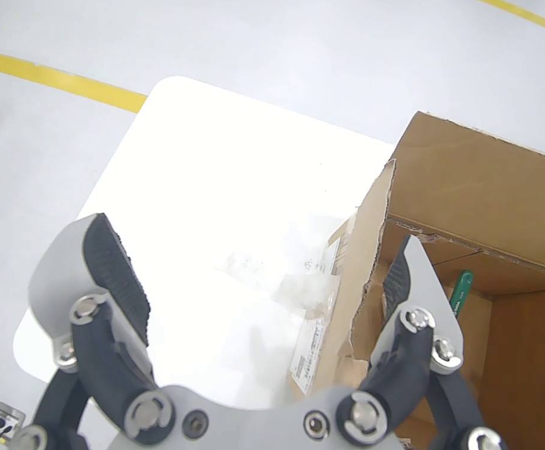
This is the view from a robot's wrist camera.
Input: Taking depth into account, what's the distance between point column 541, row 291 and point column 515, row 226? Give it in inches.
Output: 6.5
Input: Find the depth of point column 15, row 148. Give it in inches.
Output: 44.7
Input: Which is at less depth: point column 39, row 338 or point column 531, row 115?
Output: point column 39, row 338
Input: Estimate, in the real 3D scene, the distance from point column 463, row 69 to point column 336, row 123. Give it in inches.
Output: 30.8
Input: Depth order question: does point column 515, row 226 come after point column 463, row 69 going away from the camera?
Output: no
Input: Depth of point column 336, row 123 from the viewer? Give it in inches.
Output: 50.5
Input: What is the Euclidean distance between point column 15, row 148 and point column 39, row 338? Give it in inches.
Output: 45.4
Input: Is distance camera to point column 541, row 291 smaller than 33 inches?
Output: yes
